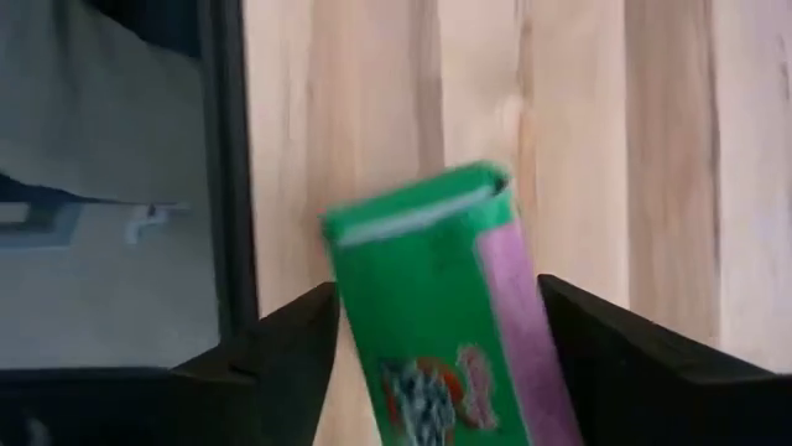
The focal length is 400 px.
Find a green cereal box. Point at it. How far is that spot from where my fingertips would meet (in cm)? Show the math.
Where the fingertips would meet: at (443, 291), depth ~ 10.9 cm
Green cereal box: at (441, 309), depth ~ 6.9 cm
Forward = object depth - fingertip depth = 6.9 - 10.9 = -4.0 cm
Right of the fingertips ~ -0.4 cm
Down from the fingertips ~ -0.4 cm
Total distance = sqrt(forward**2 + right**2 + down**2) = sqrt((-4.0)**2 + (-0.4)**2 + (-0.4)**2) = 4.0 cm
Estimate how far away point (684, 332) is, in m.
0.195
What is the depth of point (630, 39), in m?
0.191
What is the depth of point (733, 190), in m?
0.192
